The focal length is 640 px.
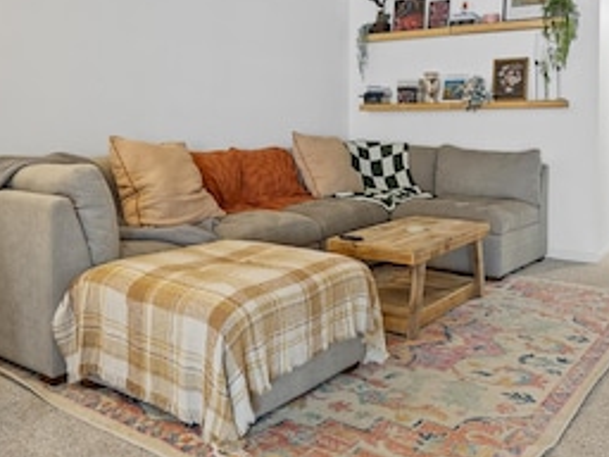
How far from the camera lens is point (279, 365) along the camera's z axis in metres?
2.30

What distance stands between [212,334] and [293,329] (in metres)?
0.33

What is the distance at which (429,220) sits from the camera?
3.91 metres

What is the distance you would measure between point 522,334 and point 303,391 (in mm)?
1272

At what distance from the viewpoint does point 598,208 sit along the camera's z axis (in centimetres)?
463

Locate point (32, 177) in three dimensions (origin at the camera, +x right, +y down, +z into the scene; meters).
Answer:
(-1.14, -0.23, 2.73)

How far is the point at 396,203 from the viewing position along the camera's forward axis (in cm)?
455

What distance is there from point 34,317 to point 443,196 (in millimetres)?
3068

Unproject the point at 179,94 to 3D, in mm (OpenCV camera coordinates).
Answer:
(-831, -915, 4209)

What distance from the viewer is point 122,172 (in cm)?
336

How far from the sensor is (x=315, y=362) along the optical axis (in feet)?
8.28

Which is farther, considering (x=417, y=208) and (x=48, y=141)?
(x=417, y=208)

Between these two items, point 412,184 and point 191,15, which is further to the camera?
point 412,184

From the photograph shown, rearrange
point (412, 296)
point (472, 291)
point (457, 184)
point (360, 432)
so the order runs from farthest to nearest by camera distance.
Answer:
1. point (457, 184)
2. point (472, 291)
3. point (412, 296)
4. point (360, 432)

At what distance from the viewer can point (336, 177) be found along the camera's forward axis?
4.70m

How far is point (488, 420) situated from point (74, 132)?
2.67m

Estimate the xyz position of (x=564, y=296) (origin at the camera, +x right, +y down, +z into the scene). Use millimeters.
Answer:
(1548, 381, 3800)

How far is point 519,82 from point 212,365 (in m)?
3.67

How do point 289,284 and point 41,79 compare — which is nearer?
point 289,284

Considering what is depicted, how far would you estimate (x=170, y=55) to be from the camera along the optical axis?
4106 mm

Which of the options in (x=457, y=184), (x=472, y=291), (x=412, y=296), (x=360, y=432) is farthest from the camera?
(x=457, y=184)

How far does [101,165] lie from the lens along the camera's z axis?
3489mm

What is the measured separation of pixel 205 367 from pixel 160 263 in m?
0.55
